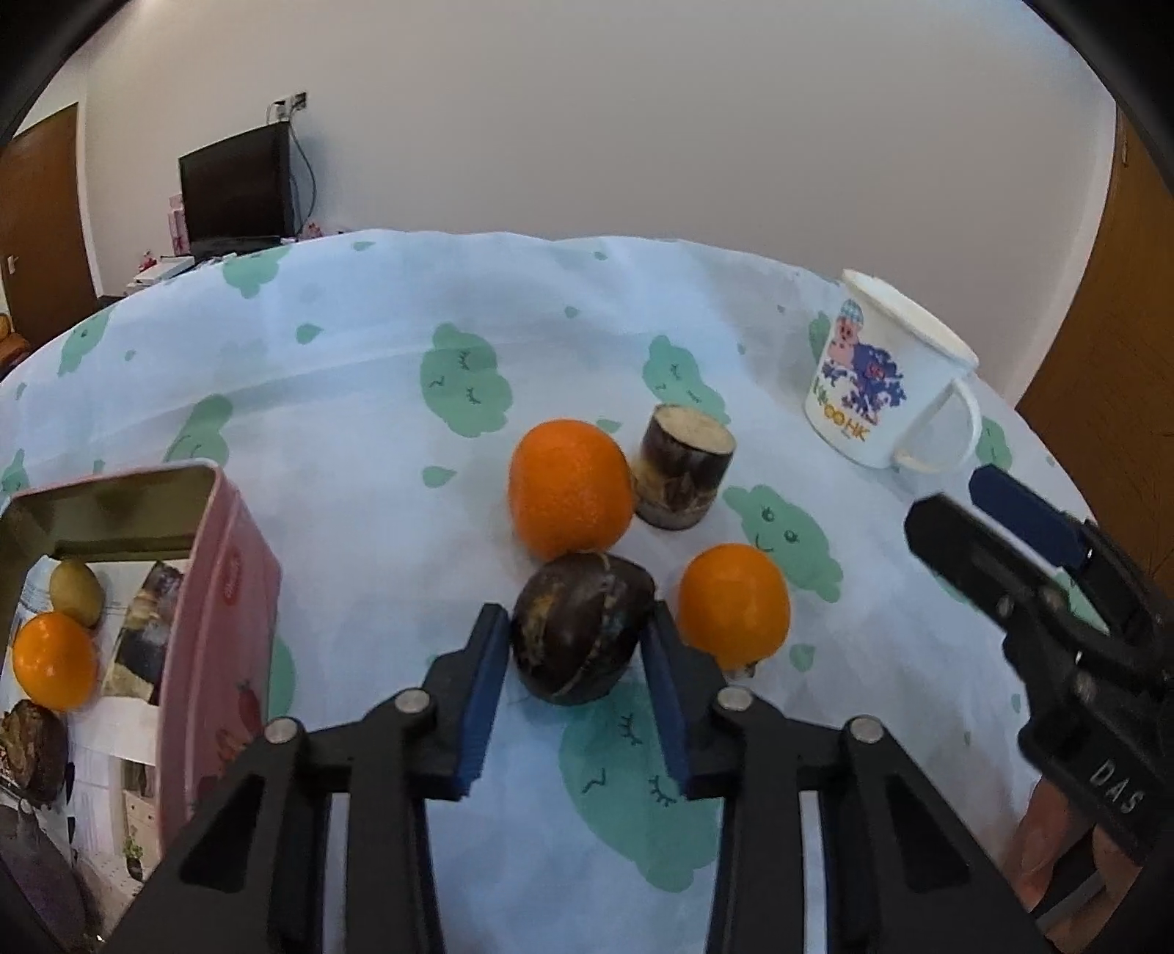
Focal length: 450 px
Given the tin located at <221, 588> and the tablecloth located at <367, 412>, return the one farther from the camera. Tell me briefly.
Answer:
That's the tablecloth.
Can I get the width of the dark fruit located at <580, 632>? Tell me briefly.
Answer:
Somewhere near 33 mm.
